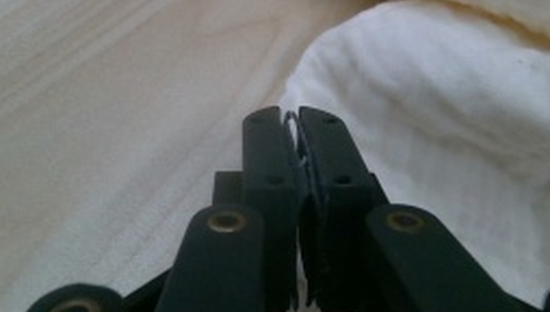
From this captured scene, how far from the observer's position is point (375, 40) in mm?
99

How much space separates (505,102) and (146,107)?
8.1 cm

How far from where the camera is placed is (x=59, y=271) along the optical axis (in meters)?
0.10

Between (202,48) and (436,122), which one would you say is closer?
(436,122)

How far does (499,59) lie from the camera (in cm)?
9.2

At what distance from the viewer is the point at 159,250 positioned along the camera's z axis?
4.12 inches

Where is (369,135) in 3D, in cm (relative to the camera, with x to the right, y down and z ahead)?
(2.0, -0.5, 10.1)

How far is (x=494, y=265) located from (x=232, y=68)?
0.252ft

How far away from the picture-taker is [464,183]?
0.10 meters

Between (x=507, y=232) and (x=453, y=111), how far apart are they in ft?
0.09

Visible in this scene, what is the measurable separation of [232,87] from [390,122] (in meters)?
0.04

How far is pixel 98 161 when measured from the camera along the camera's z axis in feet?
0.36

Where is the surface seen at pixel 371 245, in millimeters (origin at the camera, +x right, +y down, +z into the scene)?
(14, 13, 71)

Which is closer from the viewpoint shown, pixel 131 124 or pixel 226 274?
pixel 226 274

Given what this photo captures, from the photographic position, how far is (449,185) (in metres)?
0.10

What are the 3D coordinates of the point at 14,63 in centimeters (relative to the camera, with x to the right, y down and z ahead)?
(-6.7, -2.4, 11.5)

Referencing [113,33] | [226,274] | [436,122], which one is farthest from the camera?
[113,33]

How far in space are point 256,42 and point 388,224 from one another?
76mm

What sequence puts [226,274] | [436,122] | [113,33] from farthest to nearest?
[113,33]
[436,122]
[226,274]

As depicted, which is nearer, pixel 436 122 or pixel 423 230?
pixel 423 230

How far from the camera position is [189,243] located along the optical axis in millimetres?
67

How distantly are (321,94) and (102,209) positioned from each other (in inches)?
2.20

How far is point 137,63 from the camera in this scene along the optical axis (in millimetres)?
122
